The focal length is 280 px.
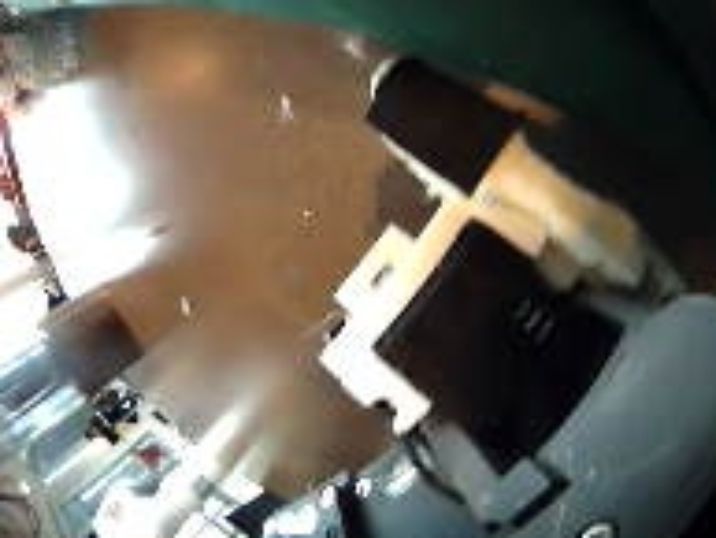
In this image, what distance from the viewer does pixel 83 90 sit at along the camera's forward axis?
88 mm

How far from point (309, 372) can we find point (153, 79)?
0.15 metres

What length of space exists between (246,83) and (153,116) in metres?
0.06

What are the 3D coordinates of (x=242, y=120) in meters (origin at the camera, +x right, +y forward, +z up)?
(-0.034, 0.073, 0.045)

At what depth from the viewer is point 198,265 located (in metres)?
0.12

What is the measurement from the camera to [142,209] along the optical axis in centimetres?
11.9

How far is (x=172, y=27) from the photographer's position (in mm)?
59

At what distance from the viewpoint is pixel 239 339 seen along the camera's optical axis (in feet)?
0.47

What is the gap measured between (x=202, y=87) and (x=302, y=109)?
0.134 ft

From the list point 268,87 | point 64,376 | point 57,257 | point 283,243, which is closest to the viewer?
point 268,87

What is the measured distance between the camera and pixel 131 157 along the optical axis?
10.2 cm

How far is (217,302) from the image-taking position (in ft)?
0.44

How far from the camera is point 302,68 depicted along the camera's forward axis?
0.06m

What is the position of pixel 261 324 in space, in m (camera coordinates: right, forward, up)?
(-0.043, 0.126, -0.027)

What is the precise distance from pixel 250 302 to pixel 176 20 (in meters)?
0.12

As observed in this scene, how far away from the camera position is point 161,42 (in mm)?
63

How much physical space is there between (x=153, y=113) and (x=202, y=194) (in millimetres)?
42

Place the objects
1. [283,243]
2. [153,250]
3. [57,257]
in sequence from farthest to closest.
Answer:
1. [57,257]
2. [153,250]
3. [283,243]

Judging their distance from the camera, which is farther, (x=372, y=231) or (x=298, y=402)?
(x=298, y=402)

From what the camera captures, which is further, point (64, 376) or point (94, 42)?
point (64, 376)

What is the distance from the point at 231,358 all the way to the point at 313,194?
0.13m

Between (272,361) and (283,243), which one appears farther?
(272,361)

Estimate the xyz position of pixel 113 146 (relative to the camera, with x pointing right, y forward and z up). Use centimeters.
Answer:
(-13.1, 10.3, 6.1)
